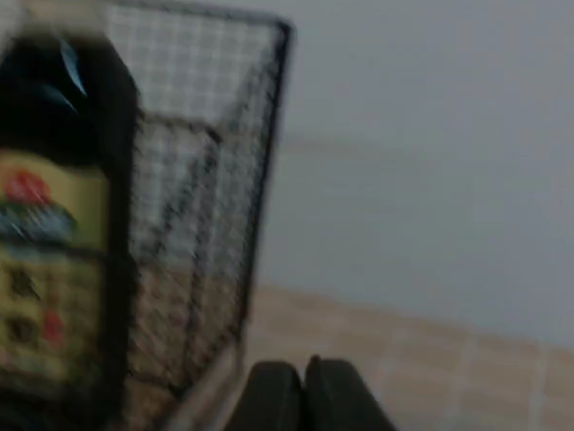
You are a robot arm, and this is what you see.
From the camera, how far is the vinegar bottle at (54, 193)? Its depth is about 369 millimeters.
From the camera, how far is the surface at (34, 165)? Its depth is about 366 millimeters.
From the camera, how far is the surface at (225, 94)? Its depth is about 632 millimeters.
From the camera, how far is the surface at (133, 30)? Its depth is about 635 millimeters.
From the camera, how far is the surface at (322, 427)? Its depth is about 96 millimeters.
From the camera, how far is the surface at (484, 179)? Its depth is about 598 millimeters.
